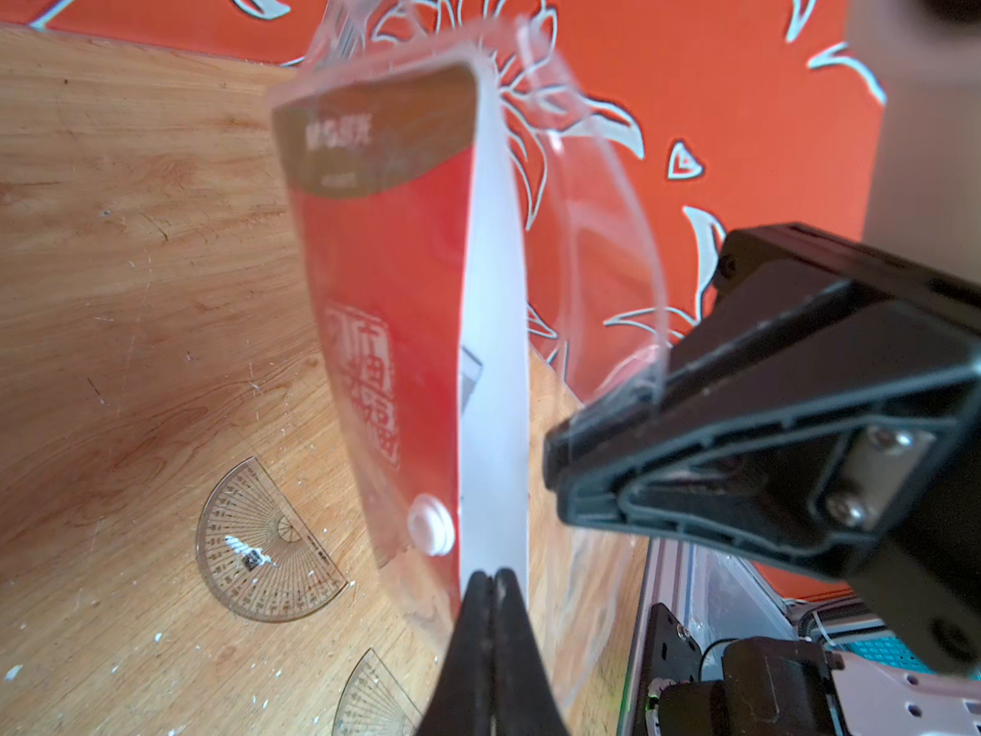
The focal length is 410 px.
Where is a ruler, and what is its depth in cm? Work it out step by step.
Location: (270, 571)
Opposite edges: (210, 494), (302, 616)
Size in pixels = sqrt((302 - 210)**2 + (616 - 494)**2) = 153 px
Actual size ~ 8.7 cm
Depth = focal length * actual size / size in pixels = 410 * 8.7 / 153 = 23.3 cm
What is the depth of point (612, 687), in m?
0.35
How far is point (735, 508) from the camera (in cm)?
10.7
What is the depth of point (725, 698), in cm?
33.1
